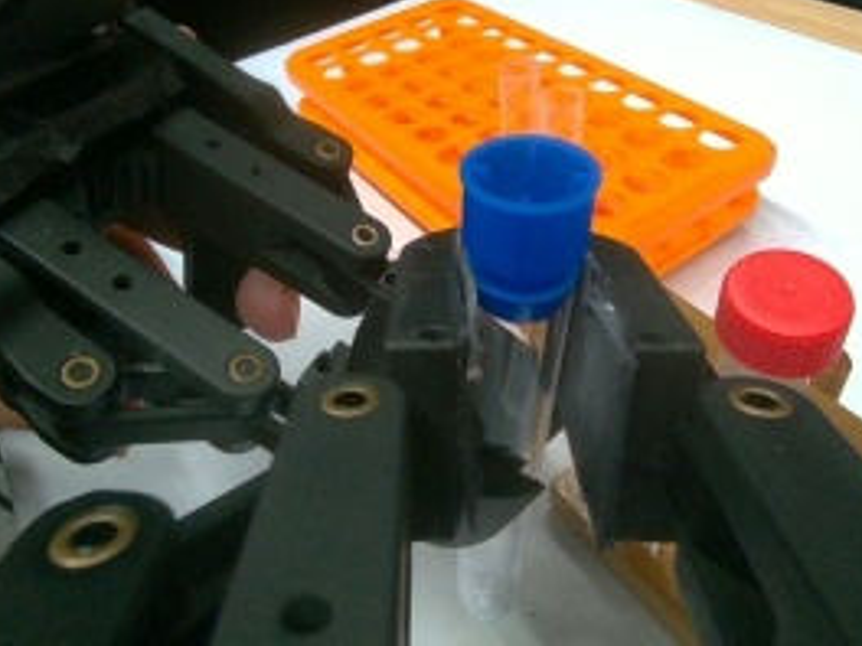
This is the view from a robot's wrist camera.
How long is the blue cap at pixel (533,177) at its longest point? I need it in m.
about 0.02 m
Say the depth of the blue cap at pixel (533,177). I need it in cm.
about 7 cm
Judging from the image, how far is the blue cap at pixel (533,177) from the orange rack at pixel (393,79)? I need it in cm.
about 31 cm
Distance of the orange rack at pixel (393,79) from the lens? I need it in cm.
about 37 cm
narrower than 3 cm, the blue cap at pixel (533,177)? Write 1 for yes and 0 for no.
1
